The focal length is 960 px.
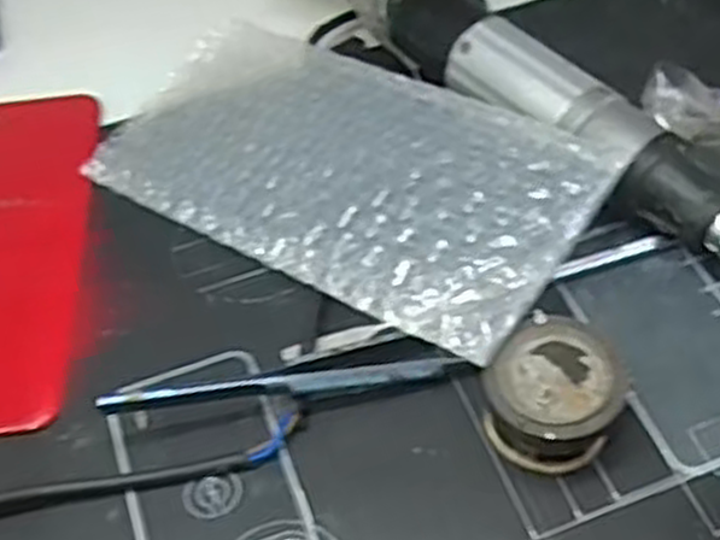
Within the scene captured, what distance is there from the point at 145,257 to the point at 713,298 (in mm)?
187

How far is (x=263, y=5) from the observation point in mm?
408

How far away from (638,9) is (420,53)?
0.101 m

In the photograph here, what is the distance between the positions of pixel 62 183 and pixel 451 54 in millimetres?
149

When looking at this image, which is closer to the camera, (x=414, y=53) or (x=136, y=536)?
(x=136, y=536)

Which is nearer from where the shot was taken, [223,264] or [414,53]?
[223,264]

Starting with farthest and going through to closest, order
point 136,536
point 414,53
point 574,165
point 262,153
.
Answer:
point 414,53 > point 262,153 > point 574,165 > point 136,536

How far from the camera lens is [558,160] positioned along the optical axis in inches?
11.66

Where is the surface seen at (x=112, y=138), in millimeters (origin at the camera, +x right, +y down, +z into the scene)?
(-93, -49, 362)

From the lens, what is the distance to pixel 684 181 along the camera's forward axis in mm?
299

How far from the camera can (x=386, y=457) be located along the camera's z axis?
0.911 ft

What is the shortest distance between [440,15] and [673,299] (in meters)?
0.133

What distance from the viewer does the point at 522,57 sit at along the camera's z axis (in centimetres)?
33.0

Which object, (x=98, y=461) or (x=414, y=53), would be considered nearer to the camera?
(x=98, y=461)

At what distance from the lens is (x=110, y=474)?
0.922 ft

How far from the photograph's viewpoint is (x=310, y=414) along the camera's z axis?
28.6 centimetres

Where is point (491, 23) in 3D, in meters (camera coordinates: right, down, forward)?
(0.047, -0.088, 0.344)

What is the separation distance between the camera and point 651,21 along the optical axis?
0.388m

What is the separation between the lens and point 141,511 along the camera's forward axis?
273 millimetres

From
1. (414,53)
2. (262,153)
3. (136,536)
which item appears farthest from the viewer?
(414,53)

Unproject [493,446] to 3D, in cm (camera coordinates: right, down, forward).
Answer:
(3.8, 5.1, 27.5)

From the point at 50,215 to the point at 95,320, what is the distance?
0.051 m

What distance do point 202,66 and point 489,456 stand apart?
0.189 meters
